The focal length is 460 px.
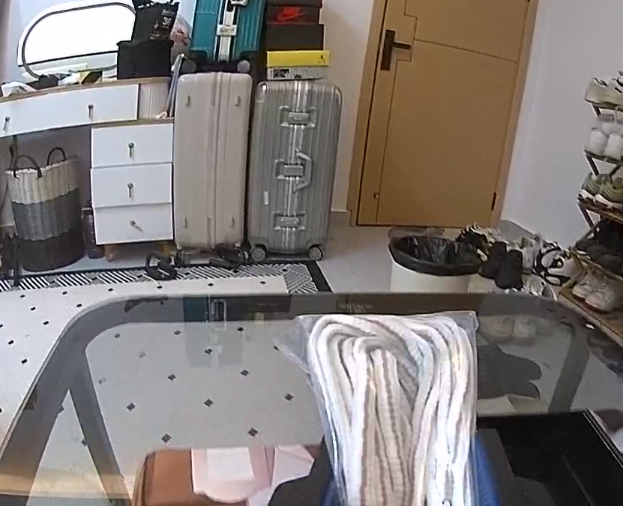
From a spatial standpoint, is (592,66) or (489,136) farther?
(489,136)

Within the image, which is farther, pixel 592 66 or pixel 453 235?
pixel 453 235

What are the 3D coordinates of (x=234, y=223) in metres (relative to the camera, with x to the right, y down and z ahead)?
(-0.319, -0.127, 1.879)

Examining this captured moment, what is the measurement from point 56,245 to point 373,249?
1452mm

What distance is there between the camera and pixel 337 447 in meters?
0.100

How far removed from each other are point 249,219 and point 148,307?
4.448 feet

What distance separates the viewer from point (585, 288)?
1.684 meters

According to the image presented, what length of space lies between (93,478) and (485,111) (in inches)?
100.43

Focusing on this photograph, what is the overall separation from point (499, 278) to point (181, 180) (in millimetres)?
1359

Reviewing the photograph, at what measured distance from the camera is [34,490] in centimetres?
26.1

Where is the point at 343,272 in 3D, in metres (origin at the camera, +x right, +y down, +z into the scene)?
(0.130, 0.079, 1.863)

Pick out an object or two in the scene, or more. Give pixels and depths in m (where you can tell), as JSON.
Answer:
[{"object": "glass table", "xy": [64, 448]}, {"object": "bin", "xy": [427, 264], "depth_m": 1.170}]

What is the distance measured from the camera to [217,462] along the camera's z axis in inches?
11.91

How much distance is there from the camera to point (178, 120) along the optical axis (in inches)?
66.48

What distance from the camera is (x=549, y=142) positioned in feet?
7.057

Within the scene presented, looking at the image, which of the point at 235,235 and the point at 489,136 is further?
the point at 489,136

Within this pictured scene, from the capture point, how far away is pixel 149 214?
5.924 feet

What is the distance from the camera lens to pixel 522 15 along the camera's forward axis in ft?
7.115
